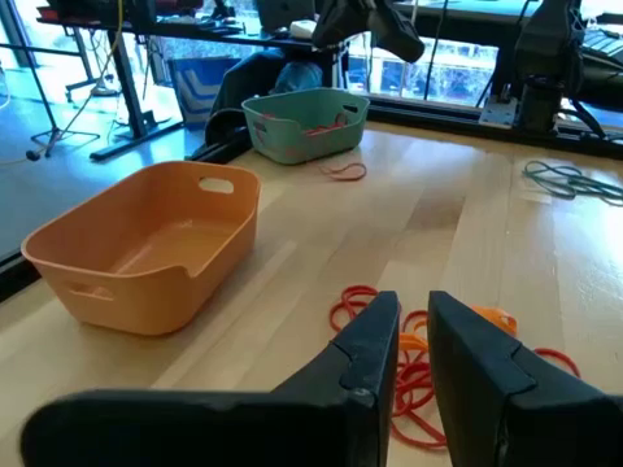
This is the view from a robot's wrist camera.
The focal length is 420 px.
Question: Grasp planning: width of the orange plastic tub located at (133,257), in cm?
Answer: About 15.3 centimeters, judging by the image.

